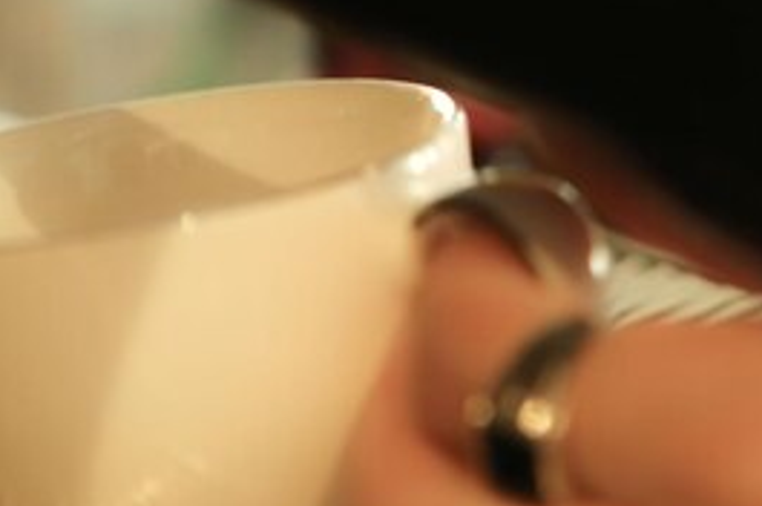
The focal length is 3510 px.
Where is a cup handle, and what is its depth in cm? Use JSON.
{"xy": [536, 225], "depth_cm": 43.3}
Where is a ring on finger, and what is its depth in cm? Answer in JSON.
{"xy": [530, 415], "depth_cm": 40.7}
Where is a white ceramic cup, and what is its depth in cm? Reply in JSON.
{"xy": [136, 357], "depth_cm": 44.8}
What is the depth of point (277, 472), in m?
0.46
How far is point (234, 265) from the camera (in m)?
0.45
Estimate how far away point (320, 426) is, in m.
0.46
